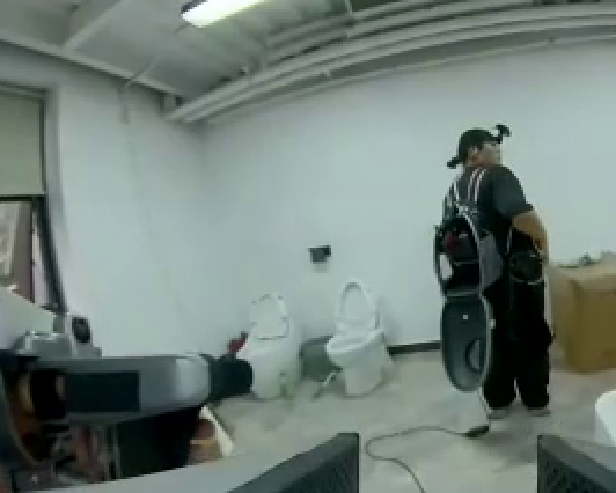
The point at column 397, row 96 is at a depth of 284.0 cm.
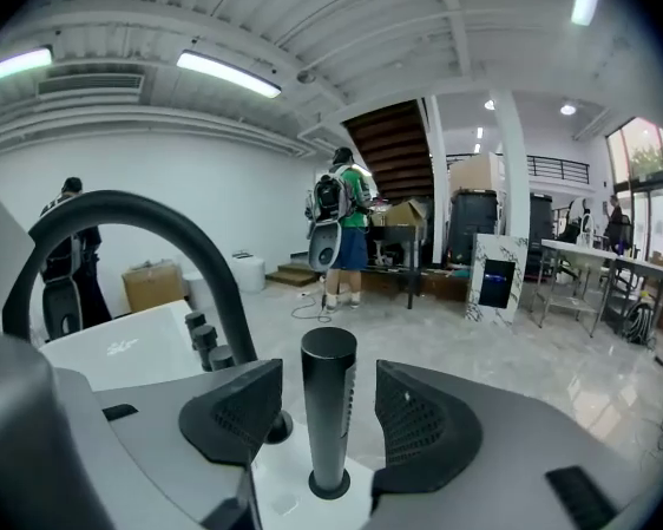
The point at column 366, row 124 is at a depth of 265.6 cm.
